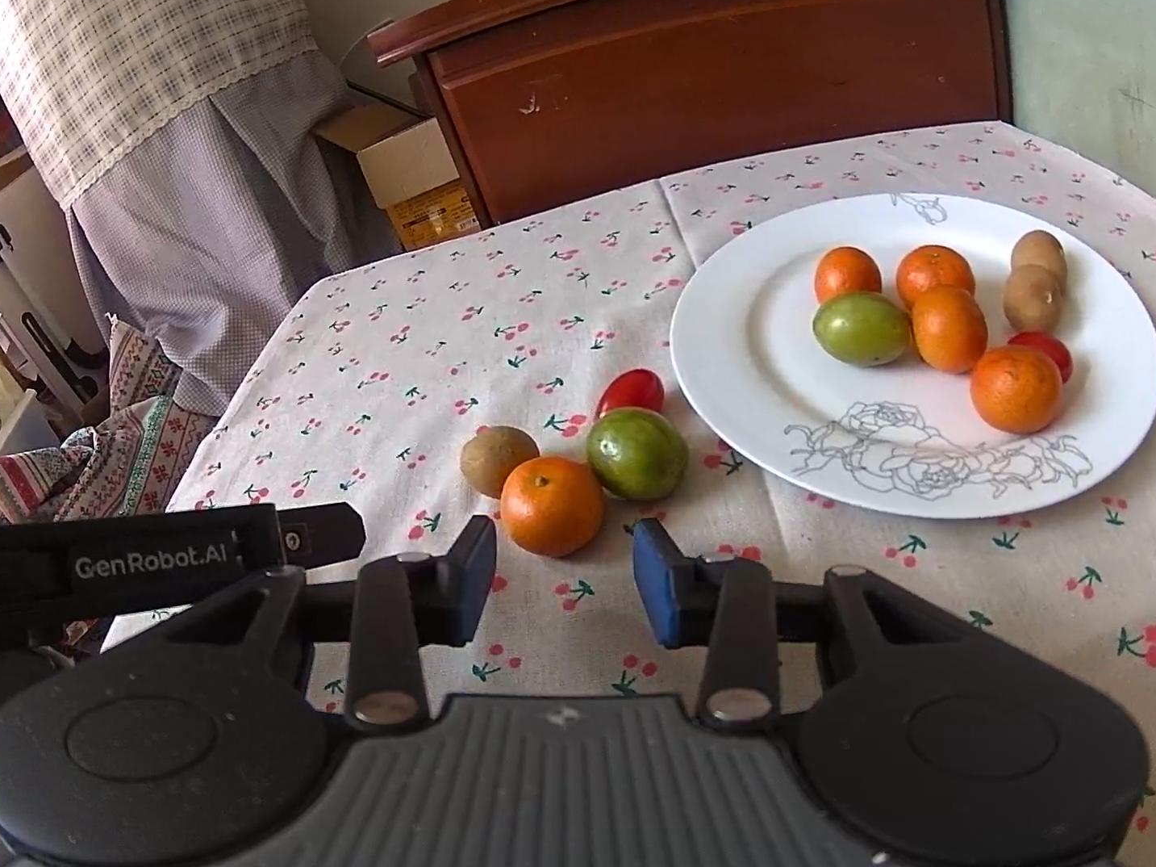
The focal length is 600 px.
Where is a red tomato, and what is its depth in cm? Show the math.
Location: (631, 391)
Opposite edges: (601, 395), (664, 389)
Size in pixels = sqrt((664 - 601)**2 + (395 - 389)**2) = 63 px
Actual size ~ 2.3 cm
Distance = focal length * actual size / size in pixels = 600 * 2.3 / 63 = 21.9 cm
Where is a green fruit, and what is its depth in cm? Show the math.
Location: (636, 454)
Opposite edges: (600, 418), (674, 491)
Size in pixels = sqrt((674 - 600)**2 + (491 - 418)**2) = 104 px
Actual size ~ 3.3 cm
Distance = focal length * actual size / size in pixels = 600 * 3.3 / 104 = 19.0 cm
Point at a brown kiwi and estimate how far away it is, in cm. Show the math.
Location: (499, 458)
Opposite edges: (468, 485), (519, 430)
Size in pixels = sqrt((519 - 468)**2 + (485 - 430)**2) = 75 px
Actual size ~ 2.6 cm
Distance = focal length * actual size / size in pixels = 600 * 2.6 / 75 = 20.8 cm
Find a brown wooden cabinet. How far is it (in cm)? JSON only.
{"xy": [714, 81], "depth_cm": 37.4}
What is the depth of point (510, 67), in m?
0.385
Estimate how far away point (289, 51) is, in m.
0.540
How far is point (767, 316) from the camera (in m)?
0.237
